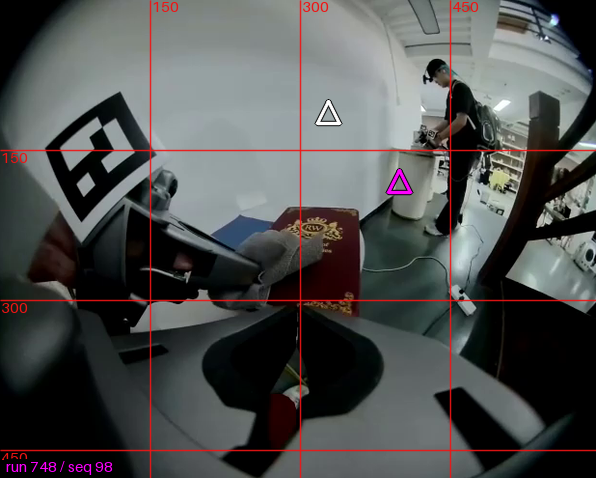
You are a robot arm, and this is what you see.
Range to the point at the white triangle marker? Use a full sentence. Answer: From the look of it, the point at the white triangle marker is 69 centimetres from the camera.
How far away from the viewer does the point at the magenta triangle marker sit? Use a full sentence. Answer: Relative to the camera, the point at the magenta triangle marker sits at a depth of 135 centimetres.
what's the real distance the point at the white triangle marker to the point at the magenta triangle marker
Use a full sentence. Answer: The vector from the point at the white triangle marker to the point at the magenta triangle marker has a length of 115 centimetres.
